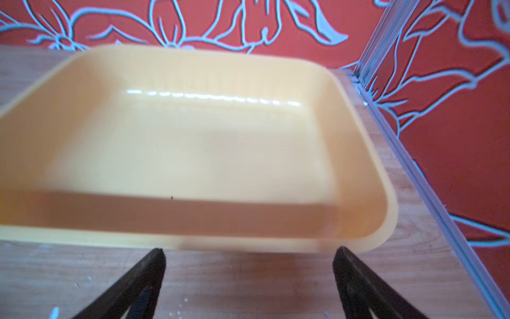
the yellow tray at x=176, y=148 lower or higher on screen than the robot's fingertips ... Higher.
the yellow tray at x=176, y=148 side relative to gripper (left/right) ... Left.
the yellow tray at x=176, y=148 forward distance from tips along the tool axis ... 15.7 centimeters.
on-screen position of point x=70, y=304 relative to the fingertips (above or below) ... Below.
